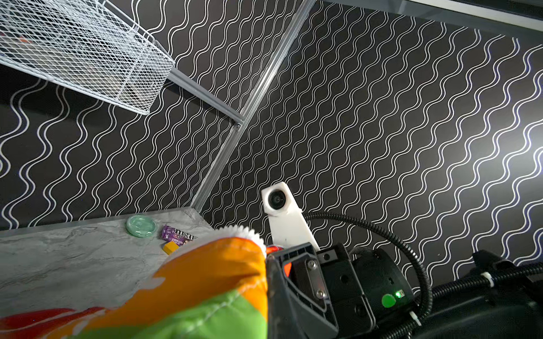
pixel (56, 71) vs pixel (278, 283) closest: pixel (278, 283)
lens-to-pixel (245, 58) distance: 66.1 centimetres
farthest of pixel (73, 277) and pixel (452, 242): pixel (452, 242)
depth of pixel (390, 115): 57.4 centimetres
